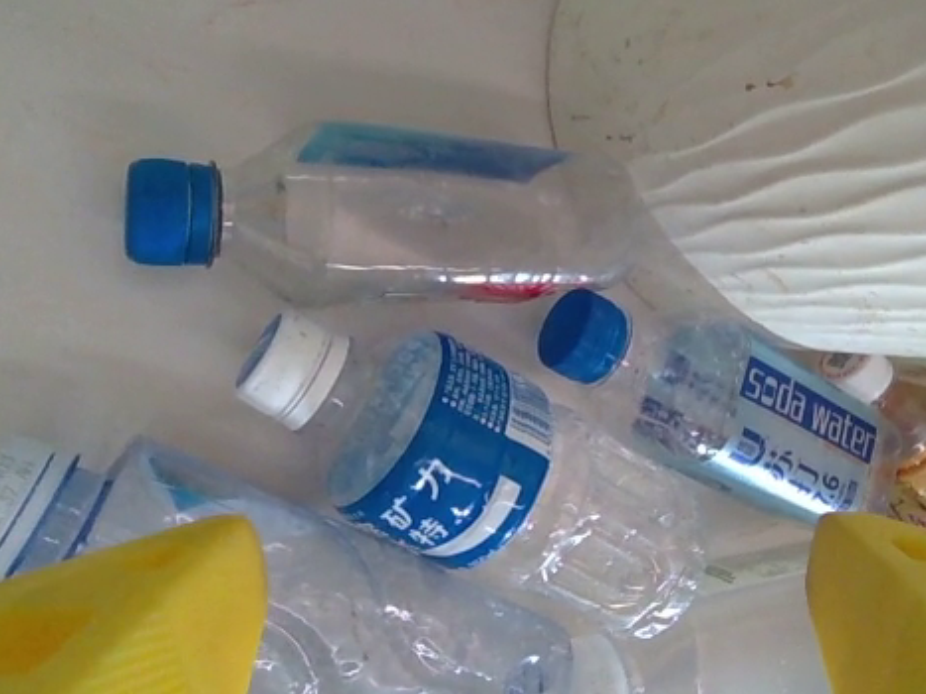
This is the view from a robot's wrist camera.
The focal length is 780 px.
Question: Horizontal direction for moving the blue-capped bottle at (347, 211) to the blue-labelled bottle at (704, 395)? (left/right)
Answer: right

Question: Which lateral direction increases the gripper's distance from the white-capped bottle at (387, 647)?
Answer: right

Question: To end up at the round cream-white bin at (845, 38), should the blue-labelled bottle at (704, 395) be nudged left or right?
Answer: right

